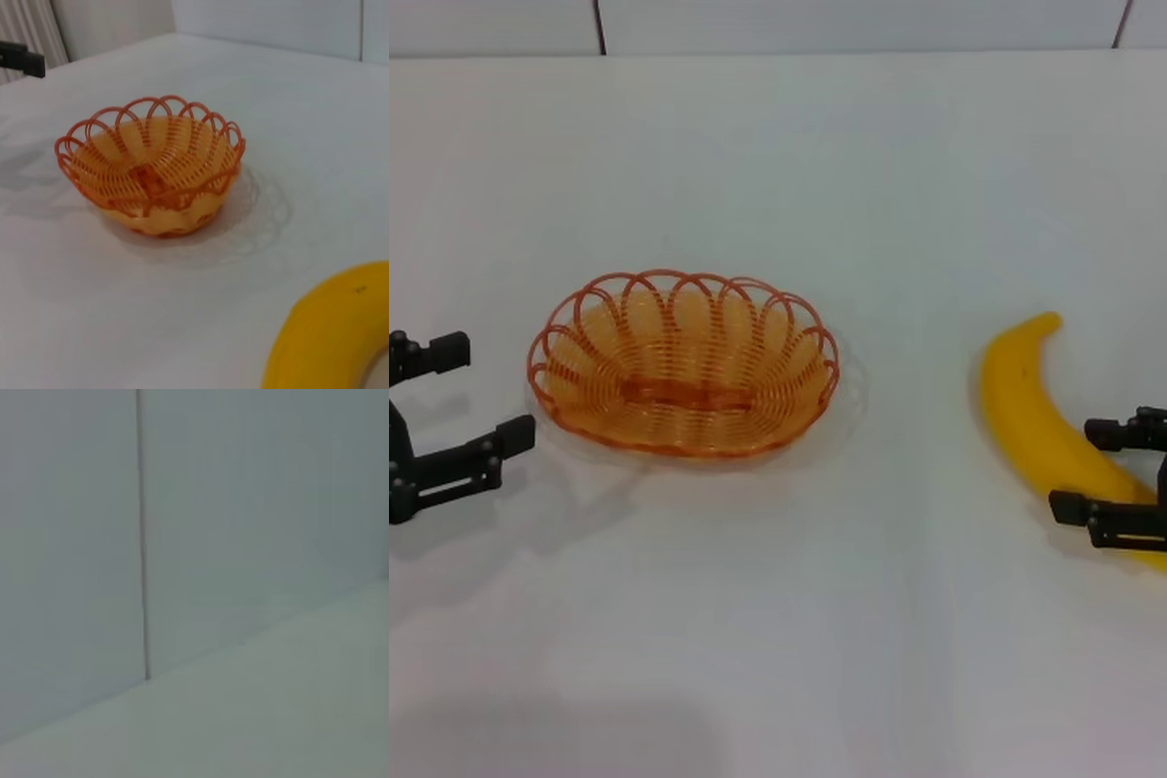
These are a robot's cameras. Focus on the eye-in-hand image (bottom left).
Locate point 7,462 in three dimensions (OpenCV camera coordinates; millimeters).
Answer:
(-110, -71, 655)

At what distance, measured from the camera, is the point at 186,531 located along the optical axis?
81.3 cm

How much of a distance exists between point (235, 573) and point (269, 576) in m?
0.05

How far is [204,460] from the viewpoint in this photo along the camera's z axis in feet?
2.69

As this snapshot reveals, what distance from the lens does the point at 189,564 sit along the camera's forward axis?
0.82 metres

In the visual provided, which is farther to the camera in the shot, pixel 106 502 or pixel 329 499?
pixel 329 499

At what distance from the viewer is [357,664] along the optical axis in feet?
2.76

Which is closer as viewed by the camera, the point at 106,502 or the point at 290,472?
the point at 106,502

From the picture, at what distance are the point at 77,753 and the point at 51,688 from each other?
0.195ft

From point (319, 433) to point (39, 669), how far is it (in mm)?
369

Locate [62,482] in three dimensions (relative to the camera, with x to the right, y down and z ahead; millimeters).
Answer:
(-83, -63, 696)

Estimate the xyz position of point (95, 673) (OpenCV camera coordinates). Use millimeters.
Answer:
(-68, 61, 751)

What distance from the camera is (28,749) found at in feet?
2.24

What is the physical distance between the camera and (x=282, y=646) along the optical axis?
2.927 feet

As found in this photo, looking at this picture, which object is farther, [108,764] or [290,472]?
[290,472]

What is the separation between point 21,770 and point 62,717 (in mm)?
85

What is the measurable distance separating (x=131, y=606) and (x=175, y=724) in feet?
0.32

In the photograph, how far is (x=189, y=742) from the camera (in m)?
0.69

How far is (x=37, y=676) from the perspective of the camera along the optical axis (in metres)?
0.70

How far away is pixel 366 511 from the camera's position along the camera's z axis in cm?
104.5

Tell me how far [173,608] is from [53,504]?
0.515ft
